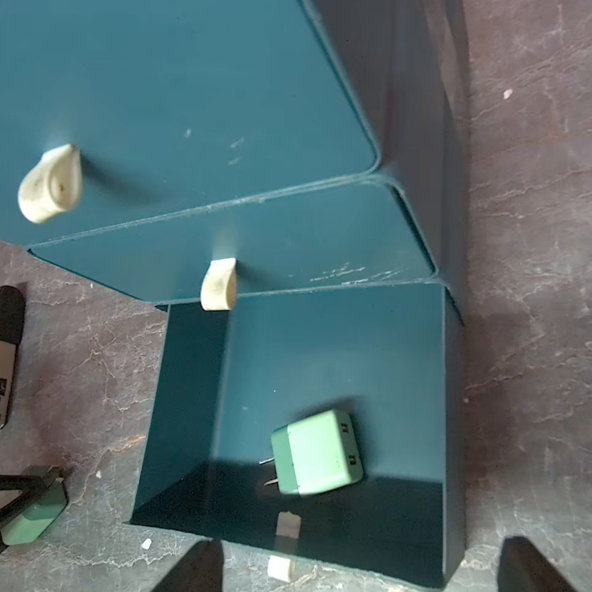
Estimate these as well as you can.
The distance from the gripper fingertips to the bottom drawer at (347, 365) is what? 18.2 centimeters.
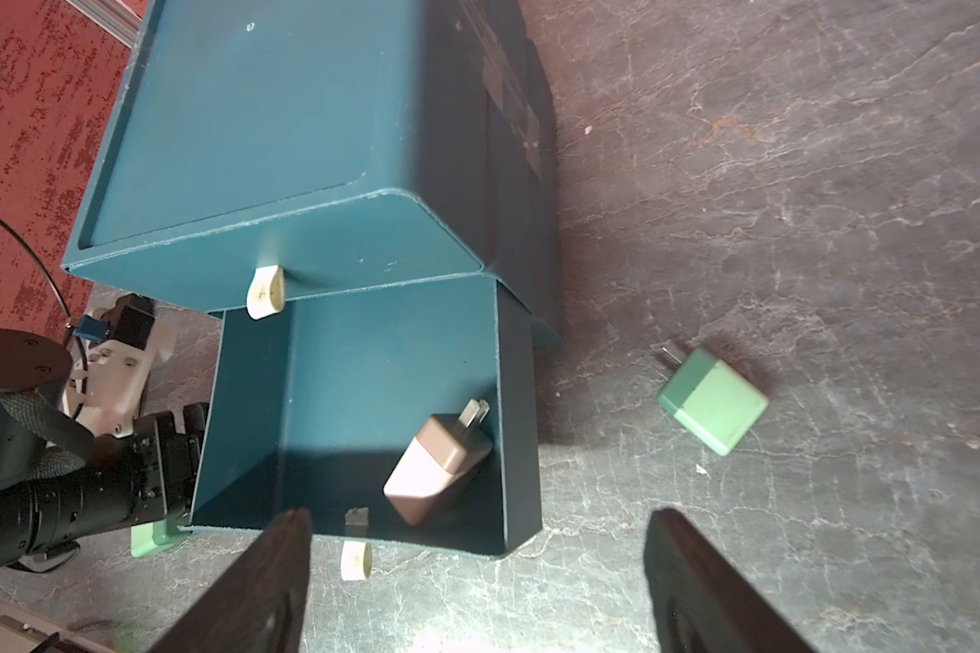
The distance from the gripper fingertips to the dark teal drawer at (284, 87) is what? 17.3 centimeters.
